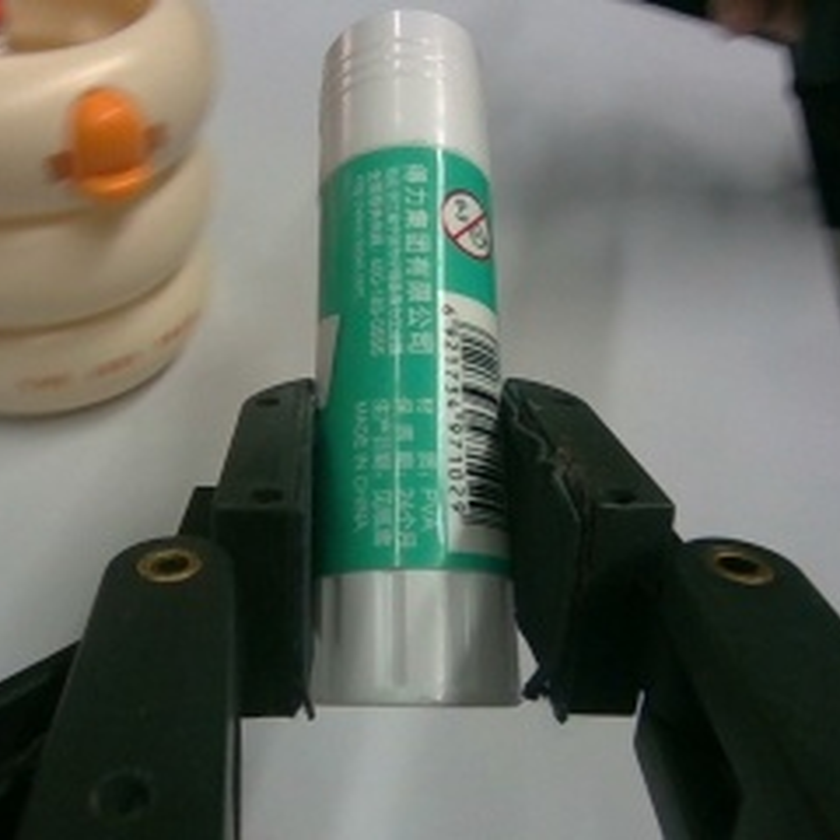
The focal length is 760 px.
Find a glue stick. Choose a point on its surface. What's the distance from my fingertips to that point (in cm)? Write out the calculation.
Where the fingertips would meet: pixel (400, 471), depth ≈ 11.4 cm
Glue stick: pixel (414, 628), depth ≈ 8.1 cm
Forward = object depth - fingertip depth = 8.1 - 11.4 = -3.3 cm
Right of the fingertips ≈ -0.1 cm
Down from the fingertips ≈ 1.5 cm
Distance = sqrt(forward^2 + right^2 + down^2) = sqrt((-3.3)^2 + (-0.1)^2 + 1.5^2) = 3.6 cm
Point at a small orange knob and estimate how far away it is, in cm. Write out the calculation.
Location: (110, 131)
Edge pixels: (112, 92), (112, 197)
Size in pixels = 197 - 92 = 105 px
Real size ≈ 2.0 cm
Depth = focal length * real size / size in pixels = 760 * 2.0 / 105 = 14.5 cm
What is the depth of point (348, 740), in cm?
17.0
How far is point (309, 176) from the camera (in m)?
0.311
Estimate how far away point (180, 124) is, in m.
0.172
